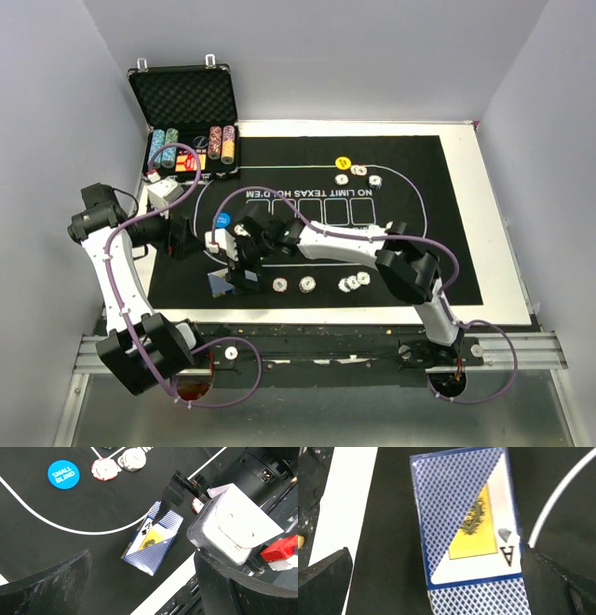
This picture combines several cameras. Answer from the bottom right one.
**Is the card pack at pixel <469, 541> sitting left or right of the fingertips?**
right

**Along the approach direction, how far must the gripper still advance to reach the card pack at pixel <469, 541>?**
around 31mm

